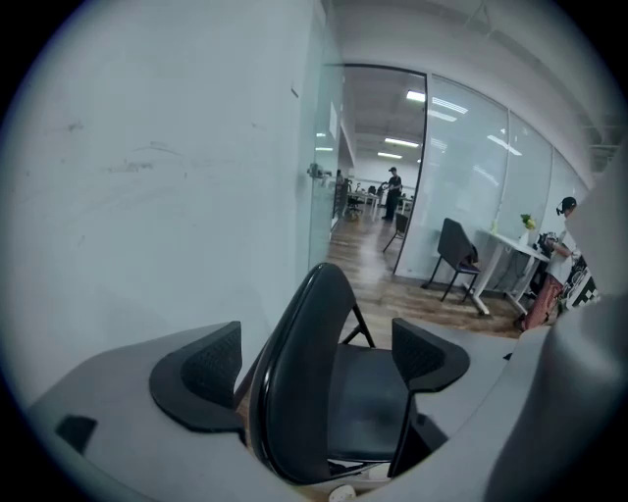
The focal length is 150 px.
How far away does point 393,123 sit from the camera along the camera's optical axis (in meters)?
3.36

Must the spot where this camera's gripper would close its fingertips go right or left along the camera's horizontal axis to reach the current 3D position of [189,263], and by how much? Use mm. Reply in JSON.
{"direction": "left", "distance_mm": 324}

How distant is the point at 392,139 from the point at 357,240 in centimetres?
372.9

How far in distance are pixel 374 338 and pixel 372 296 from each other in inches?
18.62

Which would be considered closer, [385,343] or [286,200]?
[286,200]

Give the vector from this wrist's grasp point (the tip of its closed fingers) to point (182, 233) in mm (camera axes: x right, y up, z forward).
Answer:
(-318, 93, 165)

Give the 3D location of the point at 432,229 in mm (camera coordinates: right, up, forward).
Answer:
(1277, 233, 1376)

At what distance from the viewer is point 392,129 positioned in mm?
3483

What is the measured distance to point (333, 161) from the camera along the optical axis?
125.2 centimetres

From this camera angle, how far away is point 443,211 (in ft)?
4.17

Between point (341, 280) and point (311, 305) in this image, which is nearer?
point (311, 305)

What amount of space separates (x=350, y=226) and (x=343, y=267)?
1896 mm

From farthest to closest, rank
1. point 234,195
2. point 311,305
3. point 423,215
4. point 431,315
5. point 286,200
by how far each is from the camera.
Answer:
point 423,215, point 431,315, point 286,200, point 234,195, point 311,305

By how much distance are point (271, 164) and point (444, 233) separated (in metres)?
1.65

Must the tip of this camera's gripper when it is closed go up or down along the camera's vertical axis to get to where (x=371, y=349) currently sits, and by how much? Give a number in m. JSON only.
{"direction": "down", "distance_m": 0.333}

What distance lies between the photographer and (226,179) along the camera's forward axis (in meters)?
0.36

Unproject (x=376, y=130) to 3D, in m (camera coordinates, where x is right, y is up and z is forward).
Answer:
(1.881, 3.746, 3.675)

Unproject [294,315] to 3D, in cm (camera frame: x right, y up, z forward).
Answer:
(-2.8, -8.8, 19.2)

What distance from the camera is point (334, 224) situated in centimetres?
340.9

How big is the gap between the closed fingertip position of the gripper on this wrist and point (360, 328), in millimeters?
473

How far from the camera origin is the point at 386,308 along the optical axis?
1.21m

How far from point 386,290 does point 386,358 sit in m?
1.09

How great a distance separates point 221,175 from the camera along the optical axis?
0.34 metres

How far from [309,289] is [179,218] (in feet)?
1.07

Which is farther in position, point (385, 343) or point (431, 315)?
point (431, 315)

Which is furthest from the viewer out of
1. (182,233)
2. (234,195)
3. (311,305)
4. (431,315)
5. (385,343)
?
(431,315)

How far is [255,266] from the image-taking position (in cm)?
59.7
